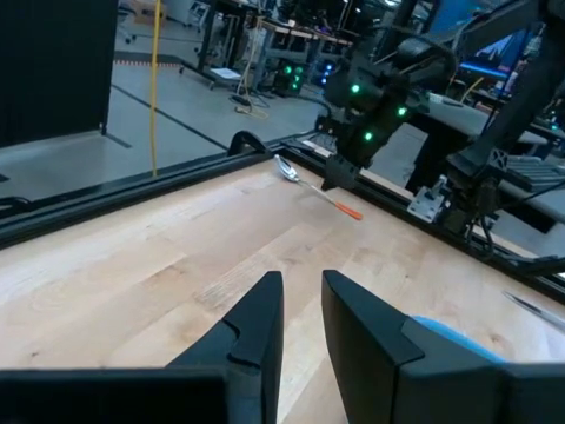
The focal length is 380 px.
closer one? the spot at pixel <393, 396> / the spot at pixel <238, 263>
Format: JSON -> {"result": "spot at pixel <393, 396>"}
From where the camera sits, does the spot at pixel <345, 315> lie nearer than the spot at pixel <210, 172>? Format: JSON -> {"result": true}
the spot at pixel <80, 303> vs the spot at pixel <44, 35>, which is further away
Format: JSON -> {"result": "spot at pixel <44, 35>"}
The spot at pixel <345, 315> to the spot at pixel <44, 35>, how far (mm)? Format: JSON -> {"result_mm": 2658}
